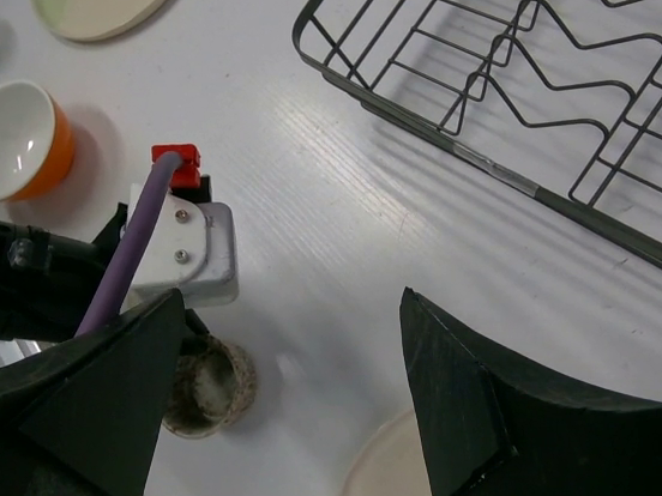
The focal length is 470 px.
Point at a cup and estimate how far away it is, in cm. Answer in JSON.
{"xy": [208, 387], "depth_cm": 36.0}
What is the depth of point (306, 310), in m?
0.357
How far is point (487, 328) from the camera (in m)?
0.316
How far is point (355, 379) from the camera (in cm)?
33.5
